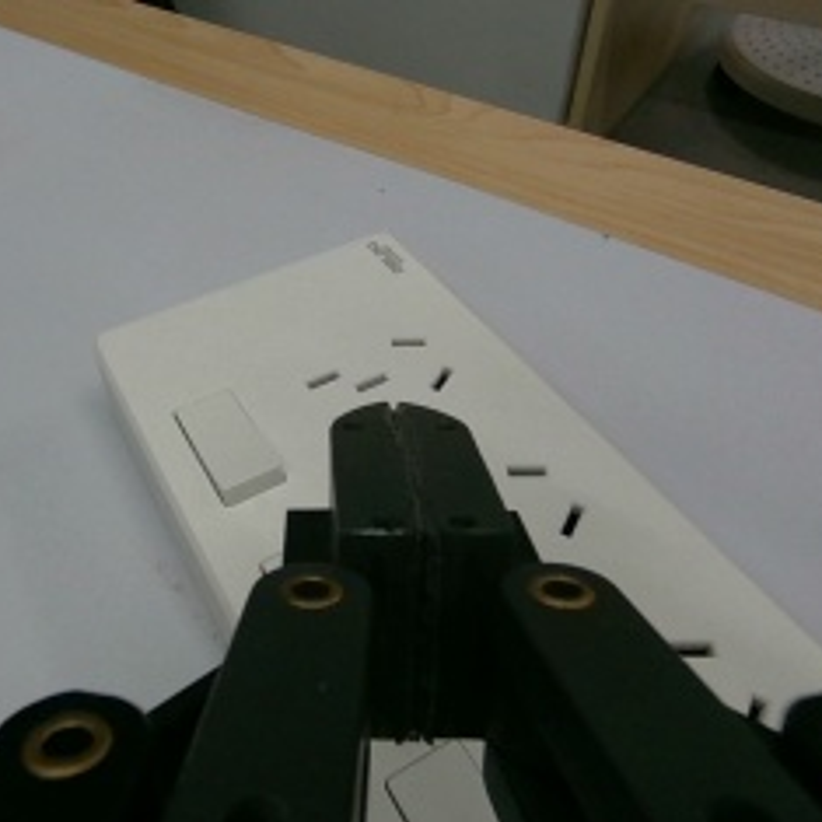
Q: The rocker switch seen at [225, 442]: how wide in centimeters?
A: I'd say 1.4 cm.
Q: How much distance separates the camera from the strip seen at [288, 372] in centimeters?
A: The camera is 17.4 cm from the strip seen at [288, 372].
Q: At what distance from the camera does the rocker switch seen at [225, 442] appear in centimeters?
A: Approximately 15.9 cm.
